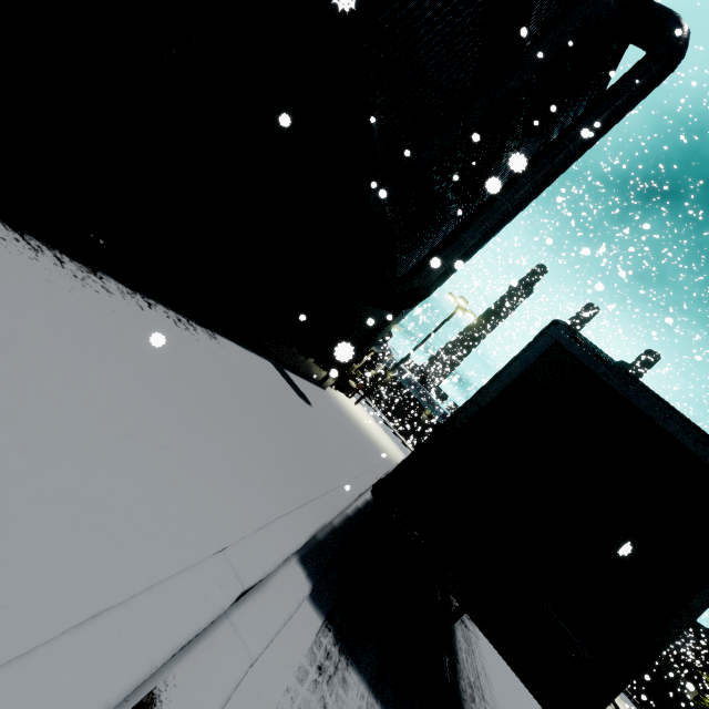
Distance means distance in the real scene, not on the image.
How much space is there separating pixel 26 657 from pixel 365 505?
274 inches

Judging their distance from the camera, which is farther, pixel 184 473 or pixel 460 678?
pixel 460 678

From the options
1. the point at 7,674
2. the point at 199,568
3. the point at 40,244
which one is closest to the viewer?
the point at 7,674

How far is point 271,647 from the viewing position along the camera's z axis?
2.79 meters

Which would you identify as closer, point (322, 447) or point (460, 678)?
point (460, 678)

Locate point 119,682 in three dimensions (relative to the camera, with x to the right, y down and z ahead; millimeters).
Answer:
(-1016, 1418, 1530)

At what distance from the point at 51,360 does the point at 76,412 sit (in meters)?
0.55

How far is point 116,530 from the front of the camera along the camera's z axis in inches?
84.0

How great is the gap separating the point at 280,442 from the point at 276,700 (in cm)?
346

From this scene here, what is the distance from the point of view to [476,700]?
5.16m

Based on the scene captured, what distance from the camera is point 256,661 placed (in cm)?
258

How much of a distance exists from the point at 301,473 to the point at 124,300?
352cm

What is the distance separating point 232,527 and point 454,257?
913 cm

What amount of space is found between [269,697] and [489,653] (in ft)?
23.6

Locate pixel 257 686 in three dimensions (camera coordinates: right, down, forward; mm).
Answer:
(-667, 2281, 2438)

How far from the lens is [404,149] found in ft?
25.7

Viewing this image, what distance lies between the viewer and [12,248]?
3500mm

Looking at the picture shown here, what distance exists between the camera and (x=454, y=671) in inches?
209

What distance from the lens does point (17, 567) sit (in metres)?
1.58

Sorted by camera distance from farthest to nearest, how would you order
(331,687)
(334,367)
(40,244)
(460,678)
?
(334,367) > (460,678) > (40,244) > (331,687)

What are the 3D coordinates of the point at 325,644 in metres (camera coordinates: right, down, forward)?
(-0.28, 2.74, 3.35)

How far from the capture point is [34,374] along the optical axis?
8.27ft
